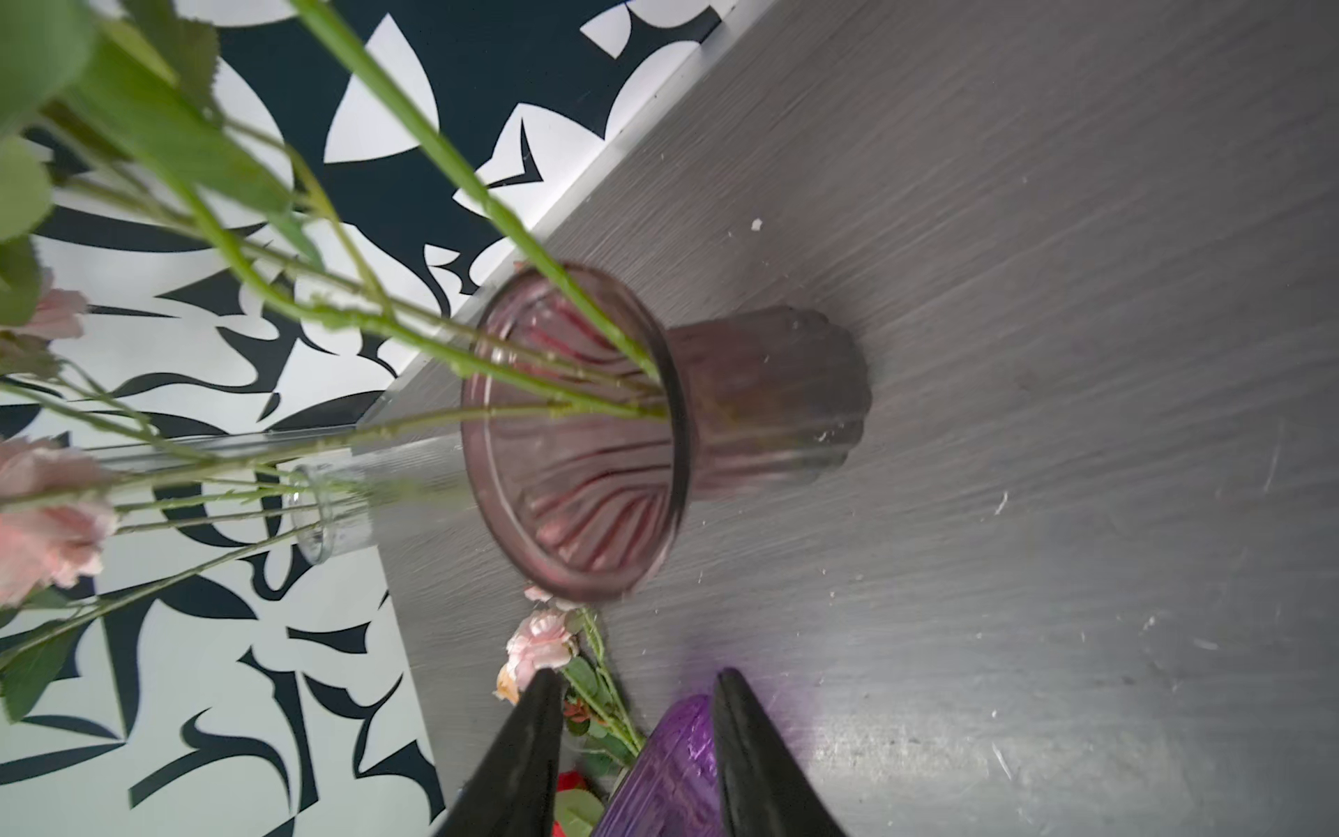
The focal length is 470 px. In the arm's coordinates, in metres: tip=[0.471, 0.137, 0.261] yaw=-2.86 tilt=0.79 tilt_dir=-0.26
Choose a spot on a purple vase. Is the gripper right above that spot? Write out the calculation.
Purple vase: at (667, 803)
Where the gripper would land: (903, 482)
Offset right in the image ≈ -0.103 m
Offset up in the image ≈ -0.187 m
Image right, in the arm's axes = (cos(yaw), sin(yaw)) = (cos(-2.86), sin(-2.86)) = (-0.961, -0.278)
Image up, in the arm's axes = (-sin(yaw), cos(yaw)) = (0.278, -0.961)
Move = offset right · image right + offset up · image up = -0.103 · (-0.961, -0.278) + (-0.187) · (0.278, -0.961) = (0.047, 0.208) m
New position = tip + move = (0.471, 0.137) + (0.047, 0.208) = (0.518, 0.345) m
Distance to move = √(0.047² + 0.208²) = 0.213 m
Lined up (within 0.02 m)? 0.213 ≥ 0.02, so no
